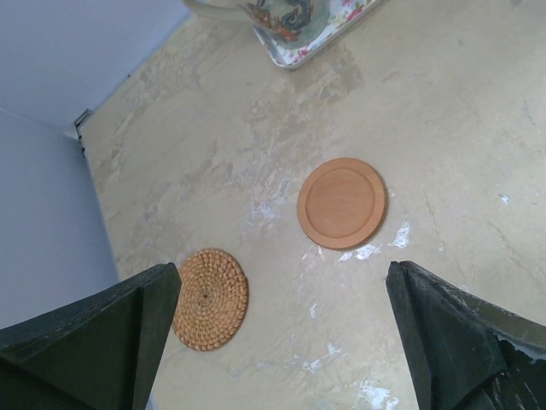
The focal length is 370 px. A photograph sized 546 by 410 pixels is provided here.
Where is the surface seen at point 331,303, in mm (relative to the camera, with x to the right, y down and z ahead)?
(54, 91, 334)

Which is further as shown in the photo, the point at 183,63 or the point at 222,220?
the point at 183,63

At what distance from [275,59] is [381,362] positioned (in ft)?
1.11

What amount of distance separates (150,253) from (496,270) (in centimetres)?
38.2

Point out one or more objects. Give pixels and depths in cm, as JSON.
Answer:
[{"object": "smooth orange coaster", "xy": [342, 202], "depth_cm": 34.8}, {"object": "woven coaster", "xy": [210, 298], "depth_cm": 39.9}]

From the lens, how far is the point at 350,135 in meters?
0.37

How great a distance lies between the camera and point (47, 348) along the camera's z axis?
3.04 inches

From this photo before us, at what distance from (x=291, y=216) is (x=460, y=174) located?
6.52 inches

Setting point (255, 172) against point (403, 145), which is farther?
point (255, 172)

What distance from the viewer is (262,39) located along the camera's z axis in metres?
0.45

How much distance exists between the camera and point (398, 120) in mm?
344

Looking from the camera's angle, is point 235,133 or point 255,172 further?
point 235,133

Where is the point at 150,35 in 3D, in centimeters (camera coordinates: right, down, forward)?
(-19.0, -26.5, 59.0)

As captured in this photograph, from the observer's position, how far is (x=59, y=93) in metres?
0.61

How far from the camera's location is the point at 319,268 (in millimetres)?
349

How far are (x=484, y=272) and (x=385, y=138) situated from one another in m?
0.15

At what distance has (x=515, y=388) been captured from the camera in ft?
0.20

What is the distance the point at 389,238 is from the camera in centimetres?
32.1
